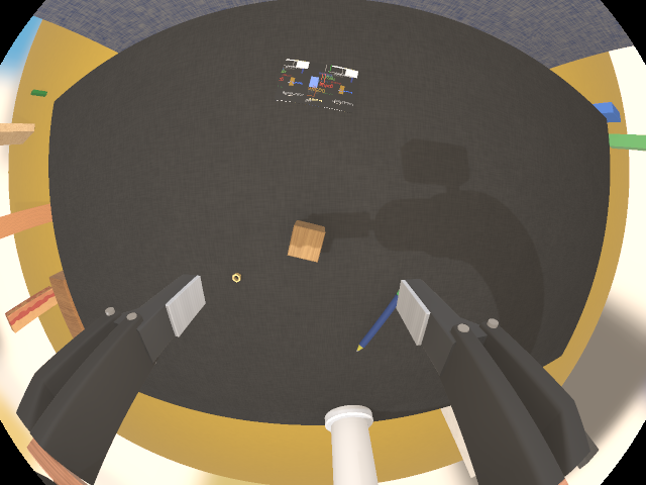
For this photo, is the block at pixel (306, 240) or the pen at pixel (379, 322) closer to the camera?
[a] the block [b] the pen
[a]
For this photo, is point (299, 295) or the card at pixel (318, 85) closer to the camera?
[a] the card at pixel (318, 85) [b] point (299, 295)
[a]
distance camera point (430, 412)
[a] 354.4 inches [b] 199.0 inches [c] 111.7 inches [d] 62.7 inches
[d]
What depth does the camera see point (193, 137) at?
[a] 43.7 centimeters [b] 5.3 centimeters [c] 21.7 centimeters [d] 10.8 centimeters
[c]
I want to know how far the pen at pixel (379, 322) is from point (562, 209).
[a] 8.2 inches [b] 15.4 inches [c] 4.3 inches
[b]
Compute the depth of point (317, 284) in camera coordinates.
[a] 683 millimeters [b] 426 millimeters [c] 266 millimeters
[c]
